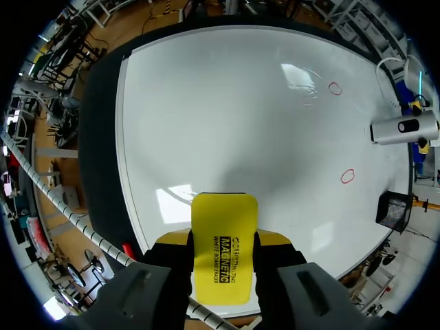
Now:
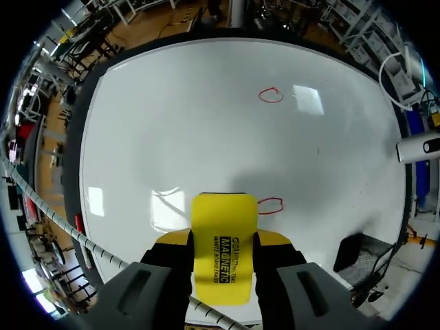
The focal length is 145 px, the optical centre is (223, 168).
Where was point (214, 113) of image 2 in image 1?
[305, 102]
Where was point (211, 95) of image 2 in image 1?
[298, 85]
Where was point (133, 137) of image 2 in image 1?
[224, 126]
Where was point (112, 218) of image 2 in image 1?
hidden
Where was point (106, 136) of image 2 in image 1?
[169, 128]
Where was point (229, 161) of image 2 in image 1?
[325, 144]
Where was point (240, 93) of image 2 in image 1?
[317, 86]
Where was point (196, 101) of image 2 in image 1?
[288, 89]
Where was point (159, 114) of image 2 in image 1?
[253, 99]
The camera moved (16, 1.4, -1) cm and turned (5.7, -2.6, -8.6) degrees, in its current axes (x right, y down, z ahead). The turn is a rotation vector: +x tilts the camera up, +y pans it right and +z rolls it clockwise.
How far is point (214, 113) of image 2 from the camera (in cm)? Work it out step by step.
Same point in image 1: (305, 102)
Lens distortion: too large to triangulate
Depth by eye: about 19.2 cm
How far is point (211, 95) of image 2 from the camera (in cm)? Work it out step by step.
Same point in image 1: (298, 85)
Lens distortion: too large to triangulate
Depth by eye: about 19.5 cm
